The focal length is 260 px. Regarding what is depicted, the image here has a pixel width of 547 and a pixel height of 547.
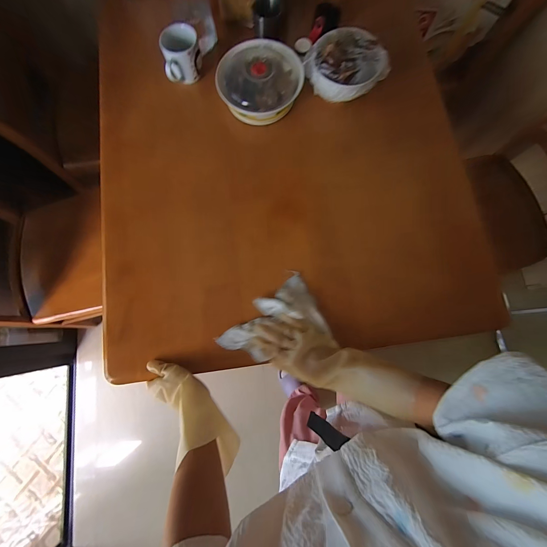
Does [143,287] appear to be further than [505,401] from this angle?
Yes

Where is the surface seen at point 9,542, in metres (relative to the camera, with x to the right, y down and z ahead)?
(-1.233, 1.258, 1.210)

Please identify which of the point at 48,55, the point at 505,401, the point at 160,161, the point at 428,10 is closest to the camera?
the point at 505,401

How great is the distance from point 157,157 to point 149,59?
0.271m

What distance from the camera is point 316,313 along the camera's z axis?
0.514 m

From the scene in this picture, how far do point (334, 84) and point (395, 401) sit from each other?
60.8 cm

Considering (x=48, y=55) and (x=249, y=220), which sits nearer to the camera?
(x=249, y=220)

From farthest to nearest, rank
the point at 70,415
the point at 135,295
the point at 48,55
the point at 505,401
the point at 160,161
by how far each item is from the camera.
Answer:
the point at 70,415 > the point at 48,55 > the point at 160,161 > the point at 135,295 > the point at 505,401

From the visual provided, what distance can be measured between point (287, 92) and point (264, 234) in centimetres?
32.7

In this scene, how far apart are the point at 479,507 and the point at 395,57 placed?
83.2 centimetres

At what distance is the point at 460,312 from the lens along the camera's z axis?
527 mm

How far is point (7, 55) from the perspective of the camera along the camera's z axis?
0.876 metres

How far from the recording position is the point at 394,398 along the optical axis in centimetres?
37.2

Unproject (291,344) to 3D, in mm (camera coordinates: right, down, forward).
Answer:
(34, 132, 486)

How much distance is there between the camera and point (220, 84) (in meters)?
0.584

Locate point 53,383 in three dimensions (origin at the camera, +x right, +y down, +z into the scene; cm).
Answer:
(-108.4, 54.3, 127.6)

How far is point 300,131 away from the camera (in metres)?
0.612

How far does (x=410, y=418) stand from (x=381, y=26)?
866 millimetres

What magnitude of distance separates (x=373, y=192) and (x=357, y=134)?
14.7cm

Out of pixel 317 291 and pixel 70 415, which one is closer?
pixel 317 291

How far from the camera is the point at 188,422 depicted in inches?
14.96

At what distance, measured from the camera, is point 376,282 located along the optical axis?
21.35 inches

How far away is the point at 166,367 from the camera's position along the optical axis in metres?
0.493
